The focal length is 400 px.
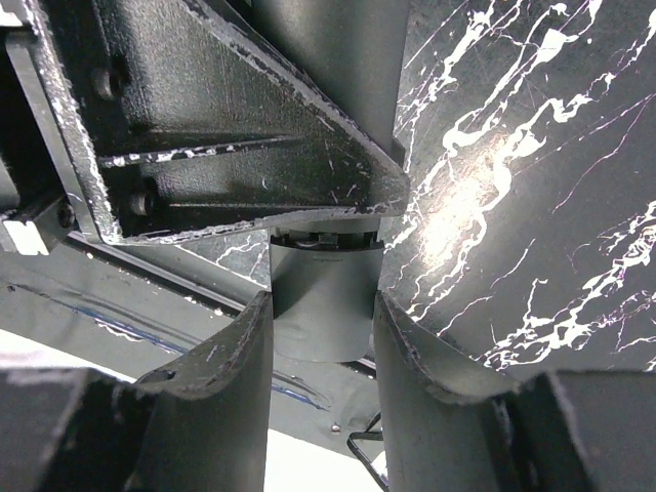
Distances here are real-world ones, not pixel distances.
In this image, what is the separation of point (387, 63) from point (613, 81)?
23.4 cm

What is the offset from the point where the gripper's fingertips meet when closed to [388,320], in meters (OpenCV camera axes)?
(0.018, 0.000, -0.038)

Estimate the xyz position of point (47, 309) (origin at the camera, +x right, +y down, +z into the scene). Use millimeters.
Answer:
(-252, 52, 352)

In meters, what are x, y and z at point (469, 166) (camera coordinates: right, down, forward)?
(0.098, -0.059, 0.284)

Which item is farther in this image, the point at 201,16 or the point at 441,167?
the point at 441,167

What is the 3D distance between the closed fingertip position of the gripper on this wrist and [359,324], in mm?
15

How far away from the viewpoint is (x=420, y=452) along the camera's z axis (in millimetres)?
68

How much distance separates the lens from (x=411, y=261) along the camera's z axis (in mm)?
324

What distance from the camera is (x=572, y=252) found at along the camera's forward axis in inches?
12.44

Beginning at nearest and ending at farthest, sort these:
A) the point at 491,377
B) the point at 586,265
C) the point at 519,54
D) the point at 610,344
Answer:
the point at 491,377
the point at 519,54
the point at 586,265
the point at 610,344

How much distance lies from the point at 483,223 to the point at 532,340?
0.135 meters

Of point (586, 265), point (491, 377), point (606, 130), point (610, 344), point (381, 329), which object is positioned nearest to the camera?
point (491, 377)

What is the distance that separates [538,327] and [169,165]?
1.142 ft

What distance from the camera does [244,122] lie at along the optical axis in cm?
10.1

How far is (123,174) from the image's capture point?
0.324ft

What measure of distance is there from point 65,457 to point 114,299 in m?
0.358

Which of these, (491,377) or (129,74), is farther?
(129,74)

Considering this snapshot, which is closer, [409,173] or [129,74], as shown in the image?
[129,74]

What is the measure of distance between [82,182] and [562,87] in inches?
10.97

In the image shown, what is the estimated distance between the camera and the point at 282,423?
1.381 feet

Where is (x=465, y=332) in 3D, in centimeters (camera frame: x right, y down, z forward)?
(12.0, 7.4, 36.0)

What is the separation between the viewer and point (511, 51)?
0.810 ft

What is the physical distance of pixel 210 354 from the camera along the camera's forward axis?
3.49 inches

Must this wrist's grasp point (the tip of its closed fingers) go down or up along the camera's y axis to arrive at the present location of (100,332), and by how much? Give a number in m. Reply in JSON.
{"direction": "down", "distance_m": 0.056}

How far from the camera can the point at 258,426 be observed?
0.100m

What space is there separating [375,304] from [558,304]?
0.901 feet

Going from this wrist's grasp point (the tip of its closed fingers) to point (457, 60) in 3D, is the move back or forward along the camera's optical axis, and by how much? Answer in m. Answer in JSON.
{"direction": "forward", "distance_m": 0.101}
